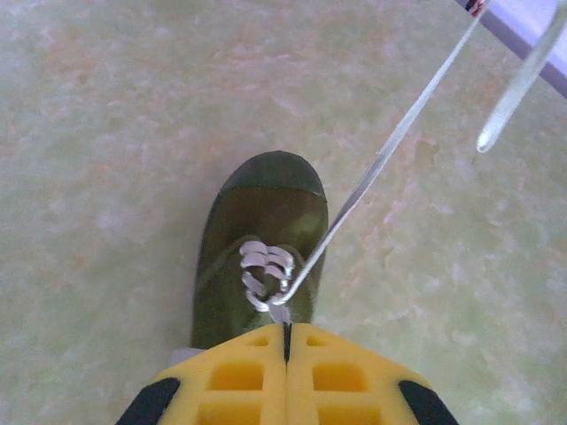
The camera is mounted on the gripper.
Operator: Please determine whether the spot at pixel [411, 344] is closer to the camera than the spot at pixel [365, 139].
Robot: yes
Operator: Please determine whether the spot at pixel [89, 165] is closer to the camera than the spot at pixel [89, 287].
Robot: no
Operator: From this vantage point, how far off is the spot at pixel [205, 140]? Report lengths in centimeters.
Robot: approximately 36.9 cm
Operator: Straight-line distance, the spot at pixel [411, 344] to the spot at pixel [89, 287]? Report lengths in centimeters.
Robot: approximately 28.9 cm
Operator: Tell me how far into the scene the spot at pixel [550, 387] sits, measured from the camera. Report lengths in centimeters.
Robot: approximately 33.0 cm
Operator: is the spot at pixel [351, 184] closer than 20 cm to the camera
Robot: no
